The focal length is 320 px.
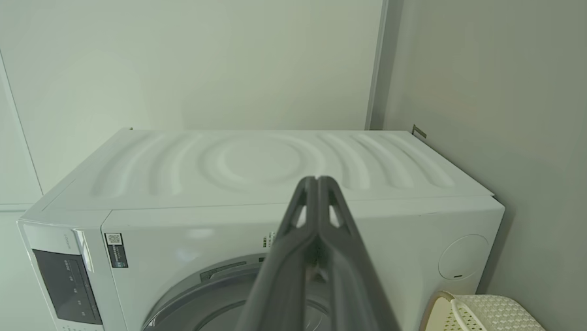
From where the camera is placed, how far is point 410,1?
999 mm

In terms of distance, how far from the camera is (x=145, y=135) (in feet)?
2.824

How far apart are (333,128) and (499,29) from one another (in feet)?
1.925

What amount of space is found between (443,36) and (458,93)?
175mm

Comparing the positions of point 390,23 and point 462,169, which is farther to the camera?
point 390,23

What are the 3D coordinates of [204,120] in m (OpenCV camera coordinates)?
(-0.293, -0.147, 1.079)

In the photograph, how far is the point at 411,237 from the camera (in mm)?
542

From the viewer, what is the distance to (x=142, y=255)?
1.752 ft

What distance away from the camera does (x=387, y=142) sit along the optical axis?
82.7cm

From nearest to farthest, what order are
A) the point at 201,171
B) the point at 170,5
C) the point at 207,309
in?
the point at 207,309, the point at 201,171, the point at 170,5

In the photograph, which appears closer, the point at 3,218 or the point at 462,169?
the point at 462,169

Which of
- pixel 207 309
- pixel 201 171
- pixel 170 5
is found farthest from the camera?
pixel 170 5

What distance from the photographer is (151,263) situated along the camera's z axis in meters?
0.538

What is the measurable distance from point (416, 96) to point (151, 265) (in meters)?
0.806

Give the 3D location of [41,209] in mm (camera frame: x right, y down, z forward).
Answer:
(-443, 78, 571)

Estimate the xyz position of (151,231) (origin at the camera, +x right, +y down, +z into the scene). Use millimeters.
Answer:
(-229, 106, 522)

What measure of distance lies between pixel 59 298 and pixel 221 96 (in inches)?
27.15

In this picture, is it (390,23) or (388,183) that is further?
(390,23)

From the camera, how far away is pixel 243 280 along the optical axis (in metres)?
0.518

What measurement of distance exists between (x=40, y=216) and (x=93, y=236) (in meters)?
0.112

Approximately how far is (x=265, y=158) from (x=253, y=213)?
0.651 feet

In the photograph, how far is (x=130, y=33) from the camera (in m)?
0.977

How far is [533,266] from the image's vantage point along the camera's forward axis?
1.633 ft
